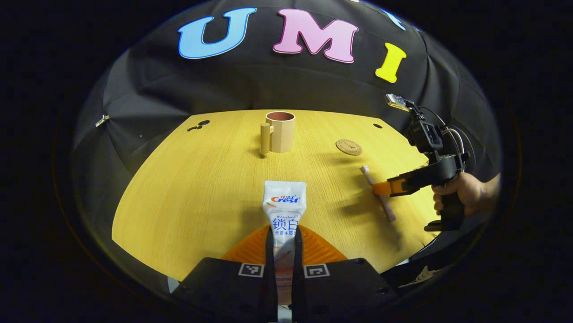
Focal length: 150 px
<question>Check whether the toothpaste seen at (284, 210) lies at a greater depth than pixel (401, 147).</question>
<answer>No.</answer>
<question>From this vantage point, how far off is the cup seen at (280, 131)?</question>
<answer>28.9 centimetres.</answer>
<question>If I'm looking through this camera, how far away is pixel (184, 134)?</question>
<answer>41.5 centimetres.</answer>
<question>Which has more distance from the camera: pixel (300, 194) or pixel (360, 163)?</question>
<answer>Pixel (360, 163).</answer>
